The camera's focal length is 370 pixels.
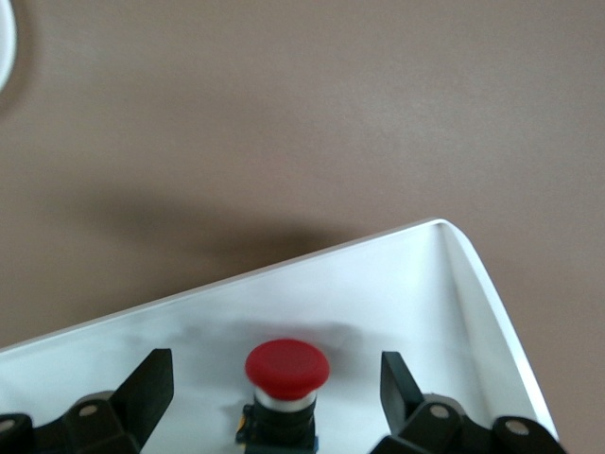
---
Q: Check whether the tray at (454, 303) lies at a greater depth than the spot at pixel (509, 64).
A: Nope.
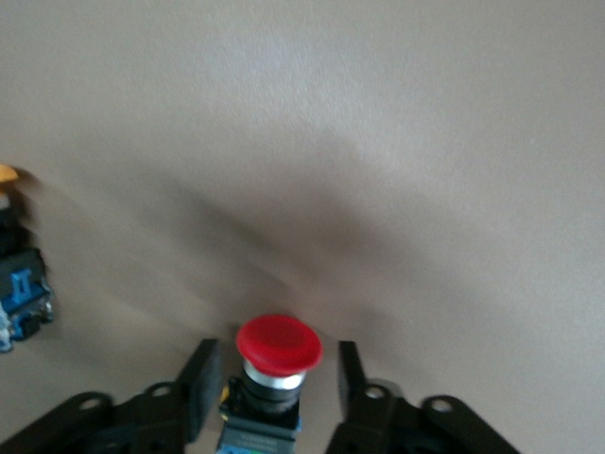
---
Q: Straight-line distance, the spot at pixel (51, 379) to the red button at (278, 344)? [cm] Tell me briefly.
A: Close to 12.9cm.
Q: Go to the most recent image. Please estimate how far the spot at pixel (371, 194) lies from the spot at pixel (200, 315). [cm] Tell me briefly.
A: Roughly 10.5cm in a straight line.
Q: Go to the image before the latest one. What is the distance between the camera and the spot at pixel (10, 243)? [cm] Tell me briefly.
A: 34.9cm or so.
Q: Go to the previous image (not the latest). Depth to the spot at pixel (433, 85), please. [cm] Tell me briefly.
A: It's about 31.0cm away.
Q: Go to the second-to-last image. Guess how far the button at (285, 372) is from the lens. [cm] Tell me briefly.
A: That's 16.9cm.
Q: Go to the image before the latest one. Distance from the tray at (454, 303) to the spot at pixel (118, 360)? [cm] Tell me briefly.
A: roughly 17.9cm
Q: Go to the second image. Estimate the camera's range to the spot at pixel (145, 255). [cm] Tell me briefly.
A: The spot at pixel (145, 255) sits about 17.9cm away.
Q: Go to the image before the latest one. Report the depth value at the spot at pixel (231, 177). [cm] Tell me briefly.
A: Around 33.0cm.
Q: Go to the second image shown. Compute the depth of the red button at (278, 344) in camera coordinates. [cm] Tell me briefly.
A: It's roughly 16.7cm from the lens.
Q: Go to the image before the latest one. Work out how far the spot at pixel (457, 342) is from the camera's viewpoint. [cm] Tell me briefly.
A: The depth is 19.2cm.
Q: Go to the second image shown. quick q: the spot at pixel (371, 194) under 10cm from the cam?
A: Nope.
